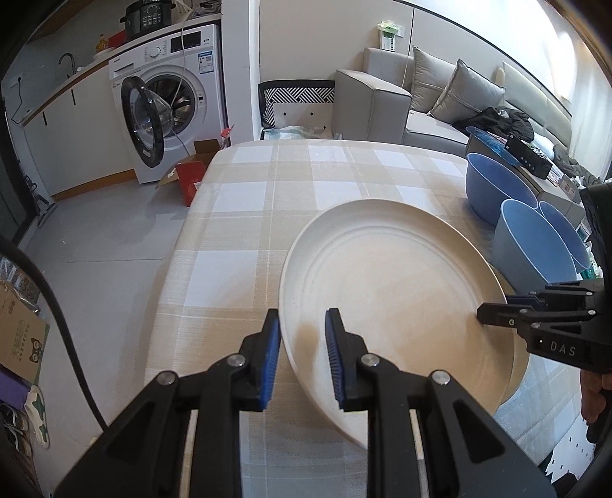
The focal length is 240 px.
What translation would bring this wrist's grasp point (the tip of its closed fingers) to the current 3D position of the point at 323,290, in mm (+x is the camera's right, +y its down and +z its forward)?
(13, -10, 25)

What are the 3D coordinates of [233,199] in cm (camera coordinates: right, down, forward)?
(-10.5, -8.3, 33.7)

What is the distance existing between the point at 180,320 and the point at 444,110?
1.619 m

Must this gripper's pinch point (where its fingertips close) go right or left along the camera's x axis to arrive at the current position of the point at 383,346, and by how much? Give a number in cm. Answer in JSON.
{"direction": "right", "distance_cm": 5.3}

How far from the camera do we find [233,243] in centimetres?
27.9

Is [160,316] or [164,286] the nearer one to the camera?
[160,316]

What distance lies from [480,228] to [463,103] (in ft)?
4.030

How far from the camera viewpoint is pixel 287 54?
113.8cm

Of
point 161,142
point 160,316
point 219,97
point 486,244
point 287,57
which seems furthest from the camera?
point 287,57

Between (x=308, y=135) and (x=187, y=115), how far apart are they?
2.743ft

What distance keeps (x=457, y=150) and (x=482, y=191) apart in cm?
92.8

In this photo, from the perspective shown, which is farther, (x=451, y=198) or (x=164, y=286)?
(x=451, y=198)

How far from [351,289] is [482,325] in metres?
0.124

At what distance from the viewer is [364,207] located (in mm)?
192

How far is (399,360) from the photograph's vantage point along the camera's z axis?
5.34 inches

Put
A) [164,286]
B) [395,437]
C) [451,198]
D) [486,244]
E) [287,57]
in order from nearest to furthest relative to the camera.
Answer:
[395,437] < [164,286] < [486,244] < [451,198] < [287,57]

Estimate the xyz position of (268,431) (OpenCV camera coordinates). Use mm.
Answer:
(-29, 144, 151)

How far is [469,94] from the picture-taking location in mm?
871

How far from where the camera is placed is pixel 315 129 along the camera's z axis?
1.556m

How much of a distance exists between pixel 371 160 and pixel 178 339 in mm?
451

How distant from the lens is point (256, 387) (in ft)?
0.225

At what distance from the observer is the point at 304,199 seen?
34.2cm

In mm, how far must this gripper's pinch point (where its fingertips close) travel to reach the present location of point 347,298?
41

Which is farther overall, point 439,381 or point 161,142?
point 161,142

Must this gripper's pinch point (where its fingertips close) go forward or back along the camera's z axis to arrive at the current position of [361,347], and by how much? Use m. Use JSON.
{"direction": "back", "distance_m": 0.043}

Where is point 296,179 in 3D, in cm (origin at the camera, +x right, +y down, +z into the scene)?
(-1.2, -12.4, 37.6)

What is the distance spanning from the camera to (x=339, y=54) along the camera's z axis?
1.140m
